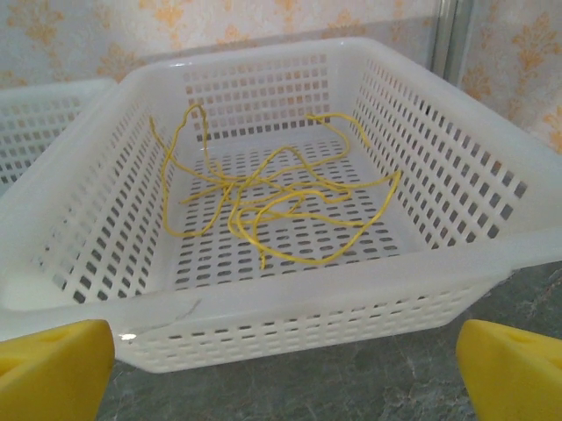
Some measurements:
How much distance separates the camera from the spot at [90, 226] in m? Use a full sentence. -> The spot at [90, 226] appears at a camera distance of 0.200 m.
the spot at [534, 354] vs the spot at [13, 124], which is further away
Use a full sentence. -> When the spot at [534, 354] and the spot at [13, 124] are compared by camera distance, the farther is the spot at [13, 124].
Report the point-to-point distance between the spot at [90, 226] and the spot at [13, 124]. In m, please. Use a full sentence. -> Measured point to point, the spot at [90, 226] and the spot at [13, 124] are 0.250 m apart.
